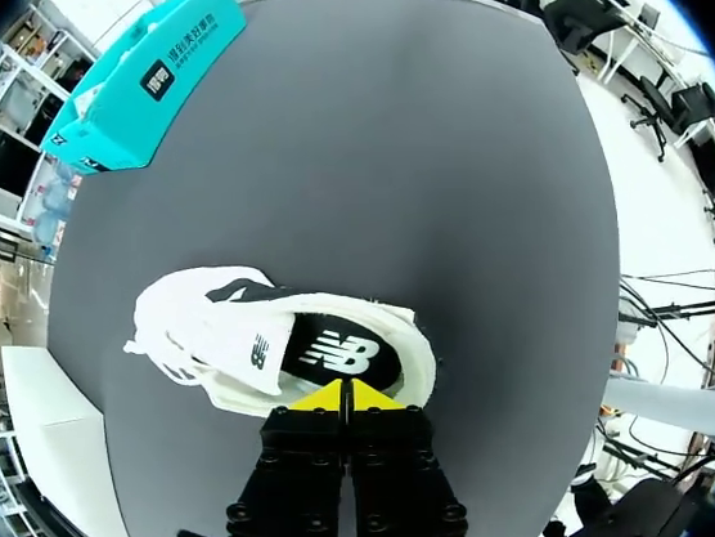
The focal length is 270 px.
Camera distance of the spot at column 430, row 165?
271 millimetres
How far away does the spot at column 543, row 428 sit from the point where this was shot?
205 millimetres
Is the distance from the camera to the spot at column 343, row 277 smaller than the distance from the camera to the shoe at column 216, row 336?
no
